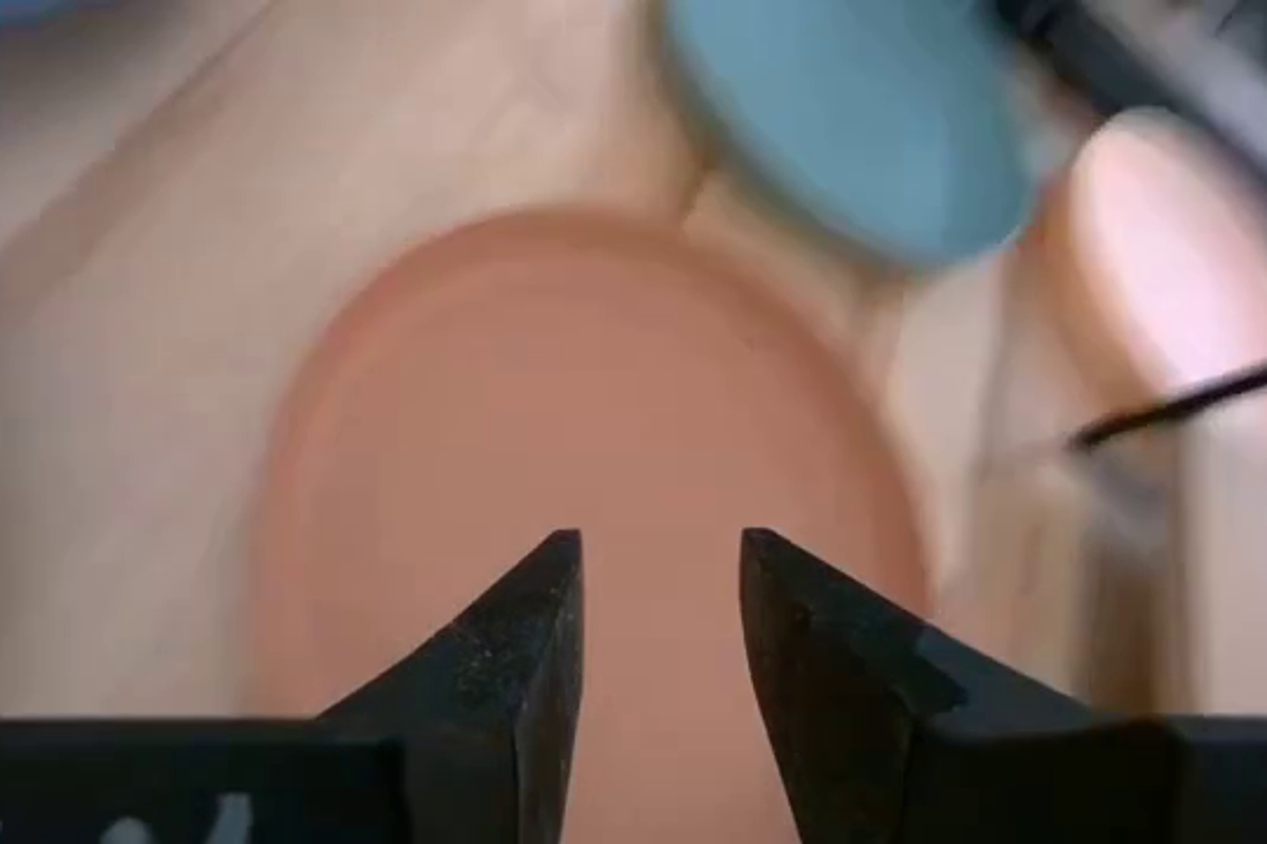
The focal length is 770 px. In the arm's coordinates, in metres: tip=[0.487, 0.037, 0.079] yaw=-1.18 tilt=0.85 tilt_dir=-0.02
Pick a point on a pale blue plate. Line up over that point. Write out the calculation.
Pale blue plate: pixel (845, 85)
Going straight down, the gripper lands at: (504, 629)
Offset right in the picture ≈ 0.113 m
Offset up in the picture ≈ 0.197 m
Picture right, in the arm's axes = (cos(yaw), sin(yaw)) = (cos(-1.18), sin(-1.18)) = (0.381, -0.925)
Picture up, in the arm's axes = (-sin(yaw), cos(yaw)) = (0.925, 0.381)
Move = offset right * picture right + offset up * picture up = 0.113 * (0.381, -0.925) + 0.197 * (0.925, 0.381) = (0.225, -0.029) m
New position = tip + move = (0.487, 0.037) + (0.225, -0.029) = (0.712, 0.008) m
Distance to move = sqrt(0.225^2 + (-0.029)^2) = 0.227 m
Lined up to begin with (within 0.02 m)? 0.227 >= 0.02, so no
